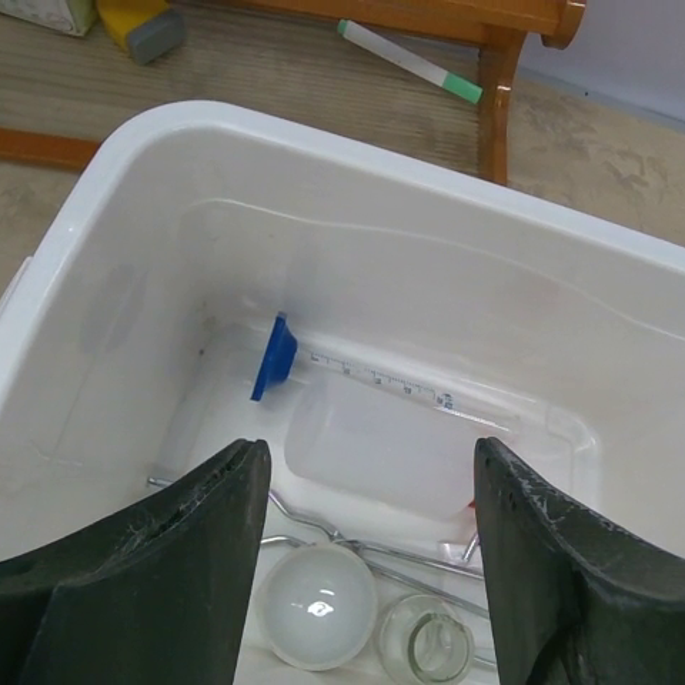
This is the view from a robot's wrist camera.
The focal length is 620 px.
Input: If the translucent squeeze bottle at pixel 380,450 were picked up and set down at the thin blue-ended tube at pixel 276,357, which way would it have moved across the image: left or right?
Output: left
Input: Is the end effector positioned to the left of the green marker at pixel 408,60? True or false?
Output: true
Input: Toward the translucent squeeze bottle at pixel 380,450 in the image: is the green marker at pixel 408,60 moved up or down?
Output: down
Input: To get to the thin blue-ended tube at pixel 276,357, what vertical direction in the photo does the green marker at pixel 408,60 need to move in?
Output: down
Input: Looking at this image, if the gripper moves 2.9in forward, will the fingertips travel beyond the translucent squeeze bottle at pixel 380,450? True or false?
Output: false
